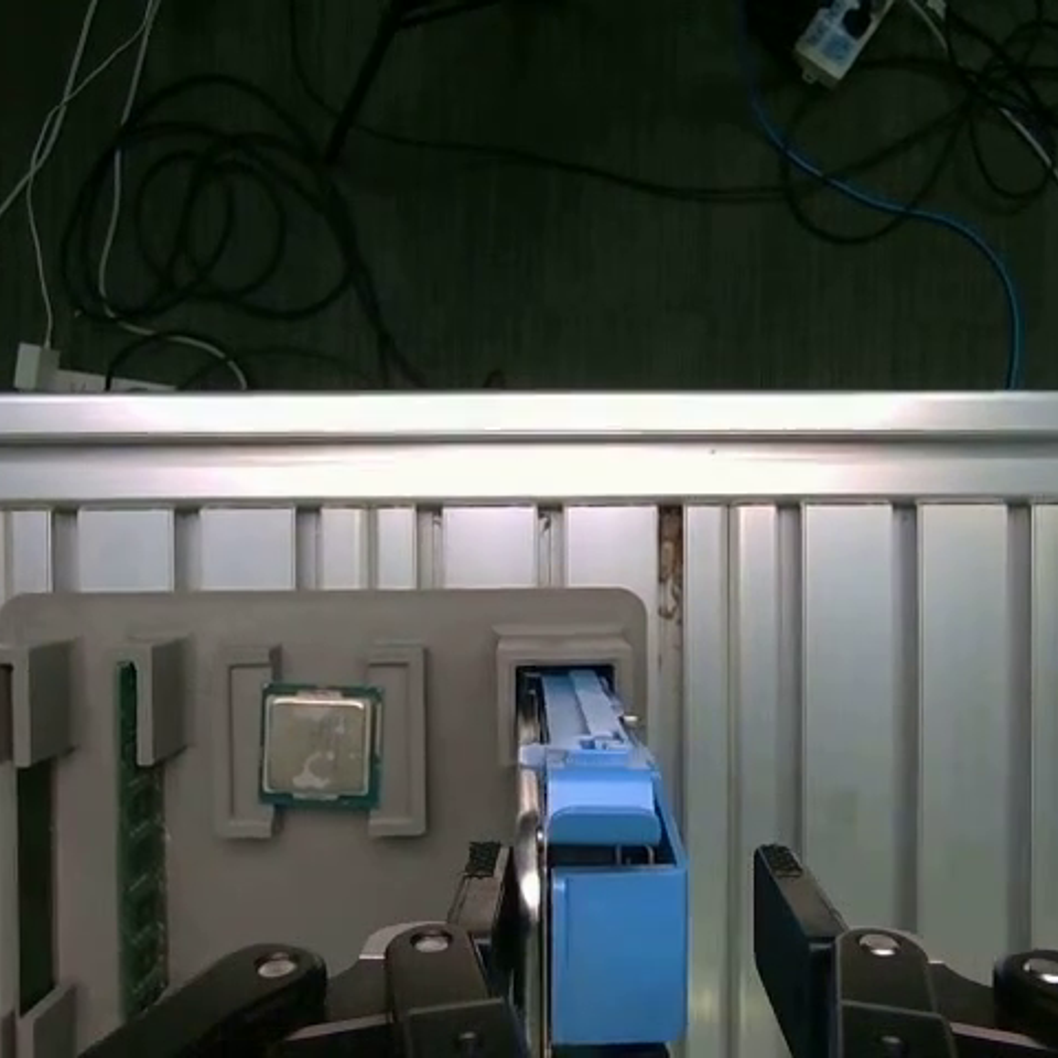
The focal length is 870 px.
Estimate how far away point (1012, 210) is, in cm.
115.1
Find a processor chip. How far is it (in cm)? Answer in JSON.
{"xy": [318, 748], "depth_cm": 26.7}
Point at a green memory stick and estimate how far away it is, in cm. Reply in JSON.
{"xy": [142, 838], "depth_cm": 26.2}
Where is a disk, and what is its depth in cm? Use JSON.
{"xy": [605, 871], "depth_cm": 13.2}
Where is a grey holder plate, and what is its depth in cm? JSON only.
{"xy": [441, 640], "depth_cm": 27.9}
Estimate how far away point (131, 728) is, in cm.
25.6
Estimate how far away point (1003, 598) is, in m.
0.296
